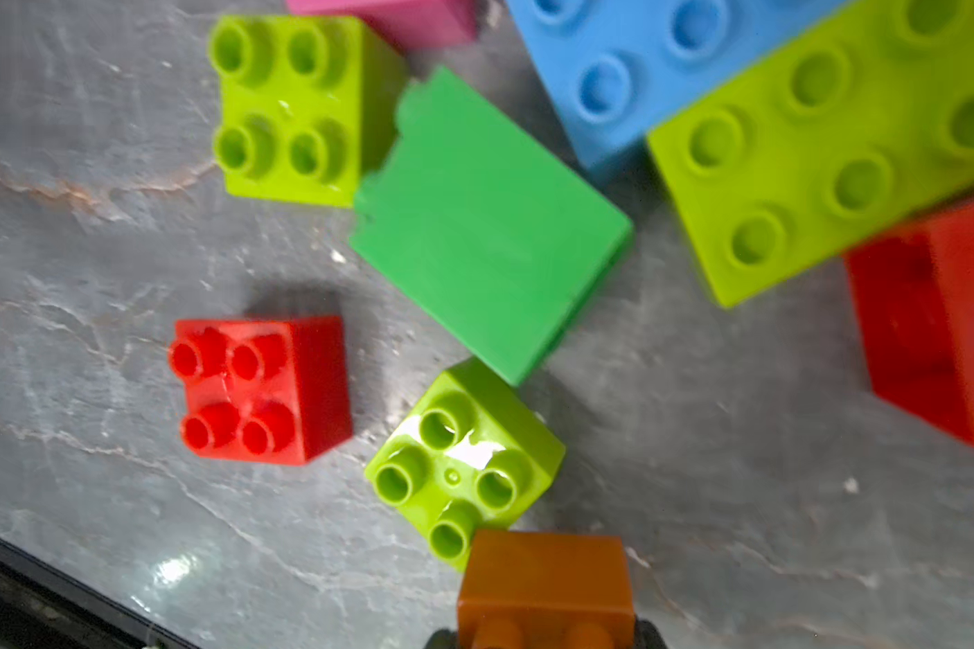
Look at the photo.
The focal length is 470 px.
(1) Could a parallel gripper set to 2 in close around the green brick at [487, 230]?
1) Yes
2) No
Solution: 1)
